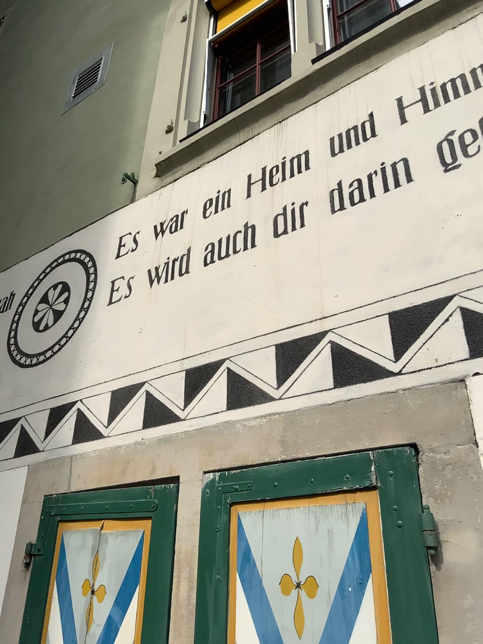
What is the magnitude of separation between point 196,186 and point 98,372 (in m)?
0.97

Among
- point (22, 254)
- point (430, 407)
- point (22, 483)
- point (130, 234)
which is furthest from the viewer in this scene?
point (22, 254)

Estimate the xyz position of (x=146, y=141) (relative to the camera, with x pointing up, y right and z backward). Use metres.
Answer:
(0.96, -0.52, -2.94)

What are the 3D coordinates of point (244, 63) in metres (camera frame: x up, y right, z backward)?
(1.48, 0.02, -3.16)

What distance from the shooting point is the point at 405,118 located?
1900 millimetres

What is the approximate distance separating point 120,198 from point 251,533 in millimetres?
1938

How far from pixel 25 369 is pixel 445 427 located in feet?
6.80

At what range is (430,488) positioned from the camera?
1.36m

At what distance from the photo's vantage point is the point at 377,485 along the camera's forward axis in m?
1.44

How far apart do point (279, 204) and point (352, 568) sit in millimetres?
1317

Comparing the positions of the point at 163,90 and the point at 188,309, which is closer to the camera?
the point at 188,309

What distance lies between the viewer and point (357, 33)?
251 centimetres

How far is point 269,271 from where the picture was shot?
1989 millimetres

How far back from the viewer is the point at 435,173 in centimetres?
172

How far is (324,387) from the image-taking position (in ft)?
5.46

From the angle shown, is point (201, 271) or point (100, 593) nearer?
point (100, 593)

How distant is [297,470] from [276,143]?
138cm

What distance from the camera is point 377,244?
175cm

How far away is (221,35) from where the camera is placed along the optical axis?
328 cm

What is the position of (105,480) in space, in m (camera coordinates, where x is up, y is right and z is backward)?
(-0.63, -0.51, -2.05)

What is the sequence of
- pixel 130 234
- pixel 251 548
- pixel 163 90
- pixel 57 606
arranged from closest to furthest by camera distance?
pixel 251 548, pixel 57 606, pixel 130 234, pixel 163 90

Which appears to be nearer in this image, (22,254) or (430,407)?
(430,407)

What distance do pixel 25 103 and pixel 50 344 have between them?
2.86 meters
